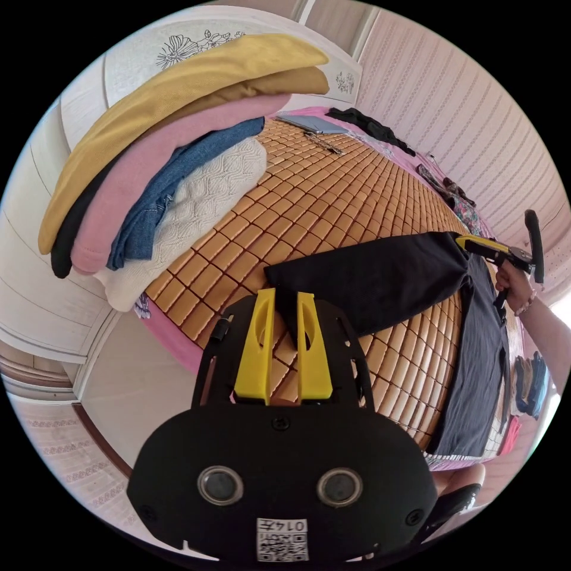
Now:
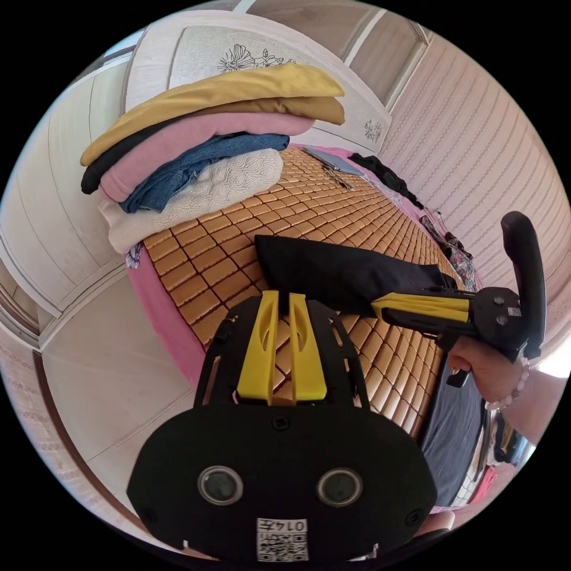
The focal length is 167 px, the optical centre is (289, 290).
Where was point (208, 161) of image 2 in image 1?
[180, 178]
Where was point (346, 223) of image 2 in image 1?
[348, 199]
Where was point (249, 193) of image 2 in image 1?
[238, 198]
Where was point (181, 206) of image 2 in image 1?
[170, 242]
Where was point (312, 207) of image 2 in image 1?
[308, 189]
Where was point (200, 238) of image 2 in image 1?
[203, 271]
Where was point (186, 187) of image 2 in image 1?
[166, 215]
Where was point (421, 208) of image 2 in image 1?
[413, 155]
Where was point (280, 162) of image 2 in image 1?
[262, 151]
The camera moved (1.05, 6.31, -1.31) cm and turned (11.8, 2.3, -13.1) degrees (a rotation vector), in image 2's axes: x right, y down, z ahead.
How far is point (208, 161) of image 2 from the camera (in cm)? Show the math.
Match in image 1: (180, 178)
Lens distortion: too large to triangulate
Depth by eye ≈ 20.1 cm
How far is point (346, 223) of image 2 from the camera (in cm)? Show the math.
Match in image 1: (348, 199)
Lens distortion: too large to triangulate
Depth by eye ≈ 34.9 cm
